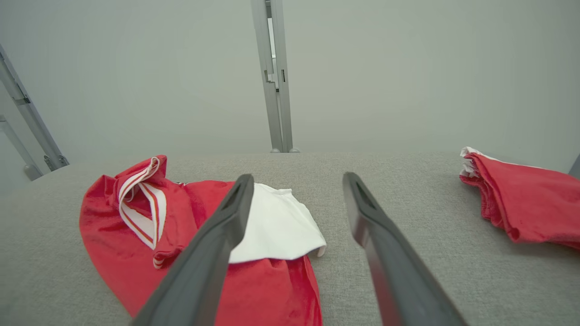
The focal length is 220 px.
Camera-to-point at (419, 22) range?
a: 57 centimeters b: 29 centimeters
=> a
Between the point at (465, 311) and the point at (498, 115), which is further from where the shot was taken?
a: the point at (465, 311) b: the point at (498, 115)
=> b
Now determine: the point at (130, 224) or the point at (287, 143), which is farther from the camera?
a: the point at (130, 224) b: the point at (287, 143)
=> b
